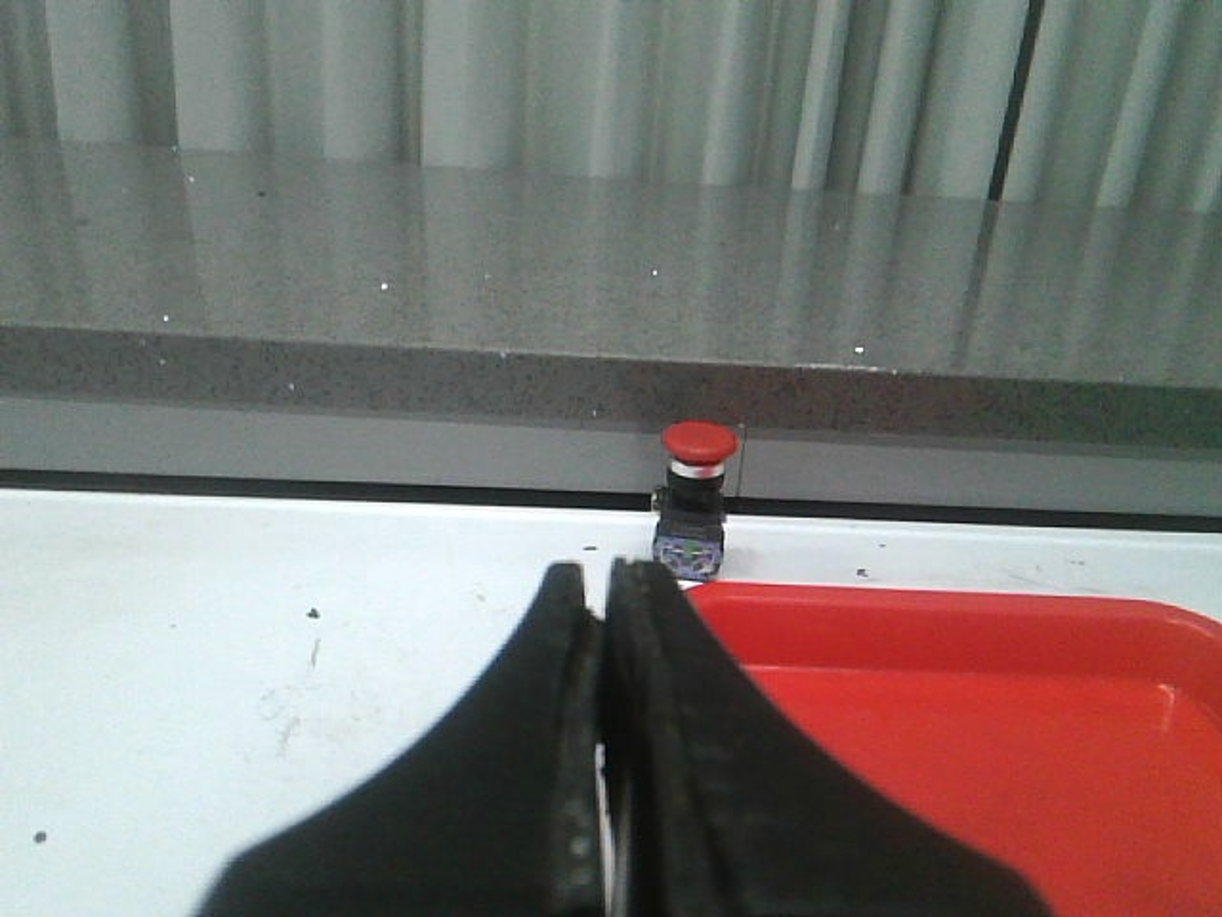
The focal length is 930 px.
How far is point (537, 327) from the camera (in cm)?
55.4
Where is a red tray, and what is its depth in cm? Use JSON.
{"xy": [1045, 726], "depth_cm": 39.4}
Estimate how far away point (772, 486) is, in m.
0.563
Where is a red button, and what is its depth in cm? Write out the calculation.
Pixel: (694, 440)
Edge pixels: (663, 443), (736, 443)
Span in pixels = 736 - 663 = 73 px
True span ≈ 3.6 cm
Depth = focal length * true span / span in pixels = 930 * 3.6 / 73 = 45.9 cm
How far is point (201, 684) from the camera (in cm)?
39.1
